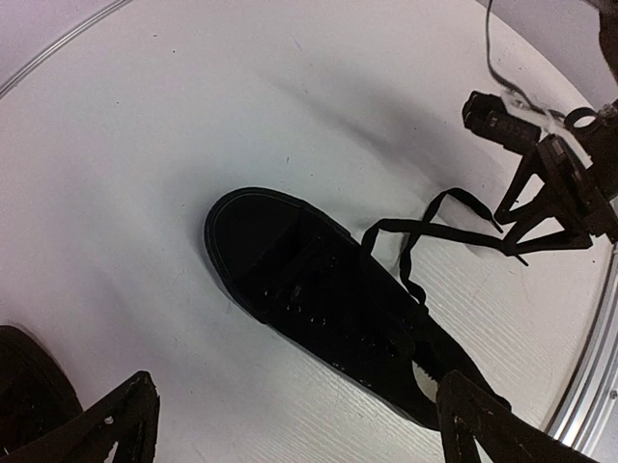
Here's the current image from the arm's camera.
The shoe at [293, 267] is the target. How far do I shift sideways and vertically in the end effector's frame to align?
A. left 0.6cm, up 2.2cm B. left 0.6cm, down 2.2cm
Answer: B
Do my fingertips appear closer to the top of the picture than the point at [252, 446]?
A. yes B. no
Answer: A
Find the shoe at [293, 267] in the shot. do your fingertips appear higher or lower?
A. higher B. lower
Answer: B
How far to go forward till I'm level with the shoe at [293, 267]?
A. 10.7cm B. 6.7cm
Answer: A
